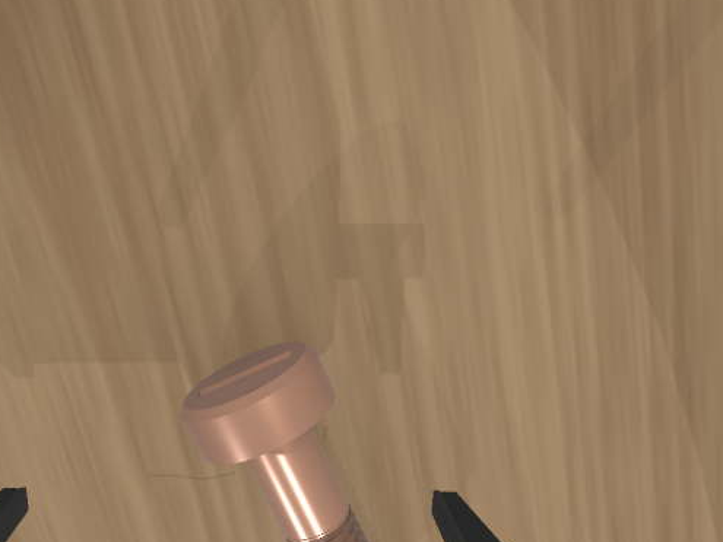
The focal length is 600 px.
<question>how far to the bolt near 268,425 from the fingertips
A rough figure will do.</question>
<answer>0.02 m.</answer>
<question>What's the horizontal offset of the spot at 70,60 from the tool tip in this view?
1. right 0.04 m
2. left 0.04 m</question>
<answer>2. left 0.04 m</answer>
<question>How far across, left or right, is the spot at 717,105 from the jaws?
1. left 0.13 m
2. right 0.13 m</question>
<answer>2. right 0.13 m</answer>
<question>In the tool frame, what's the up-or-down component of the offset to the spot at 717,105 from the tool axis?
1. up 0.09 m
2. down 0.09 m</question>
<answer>1. up 0.09 m</answer>
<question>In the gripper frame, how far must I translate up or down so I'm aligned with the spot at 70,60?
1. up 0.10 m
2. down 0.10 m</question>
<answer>1. up 0.10 m</answer>
